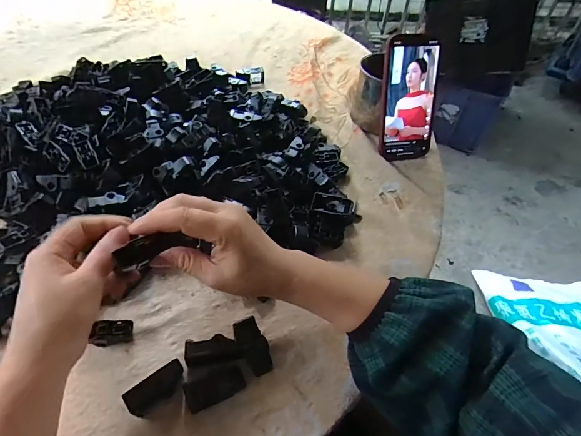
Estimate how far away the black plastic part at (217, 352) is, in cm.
31.7
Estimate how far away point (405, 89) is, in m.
0.473
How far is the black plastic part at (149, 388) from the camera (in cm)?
29.8
